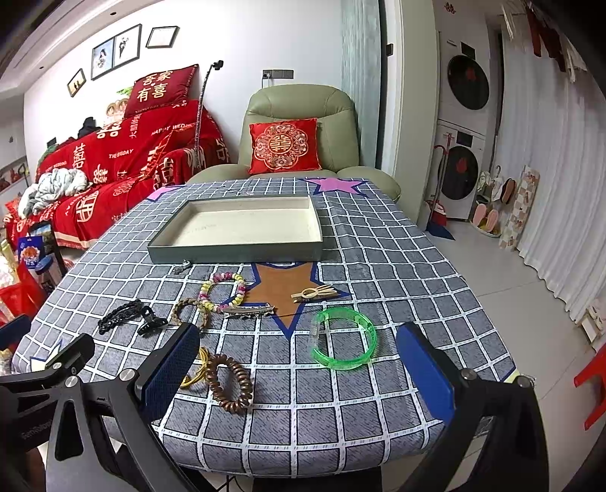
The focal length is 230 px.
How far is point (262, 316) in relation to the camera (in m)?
0.274

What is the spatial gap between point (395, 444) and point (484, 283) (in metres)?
1.542

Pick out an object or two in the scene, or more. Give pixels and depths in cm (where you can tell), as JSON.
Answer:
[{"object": "tray", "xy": [235, 252], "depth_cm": 34.7}, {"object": "green bangle", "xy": [343, 337]}, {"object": "beige clip", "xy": [314, 293], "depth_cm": 29.4}, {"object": "brown coil tie", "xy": [231, 382]}, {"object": "silver barrette", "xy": [248, 310], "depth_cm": 27.2}]

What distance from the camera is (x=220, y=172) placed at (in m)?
1.078

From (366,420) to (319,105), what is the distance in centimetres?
163.9

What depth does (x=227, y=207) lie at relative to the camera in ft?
1.713

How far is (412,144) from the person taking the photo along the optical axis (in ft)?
3.956

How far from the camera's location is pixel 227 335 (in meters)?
0.248

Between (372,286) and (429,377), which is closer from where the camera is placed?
(429,377)

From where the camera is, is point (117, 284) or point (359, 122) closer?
point (117, 284)

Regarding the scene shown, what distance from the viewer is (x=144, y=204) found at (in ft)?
1.957

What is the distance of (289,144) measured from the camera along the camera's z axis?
1.229 m

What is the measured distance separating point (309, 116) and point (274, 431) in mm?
1602

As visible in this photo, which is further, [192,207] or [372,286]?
[192,207]

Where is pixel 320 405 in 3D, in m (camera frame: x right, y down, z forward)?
(0.022, 0.135, 0.184)

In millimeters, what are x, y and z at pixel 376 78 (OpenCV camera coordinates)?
(519, -1168, 1113)

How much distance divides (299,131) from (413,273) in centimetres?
120.9

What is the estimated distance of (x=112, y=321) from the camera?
0.237 metres
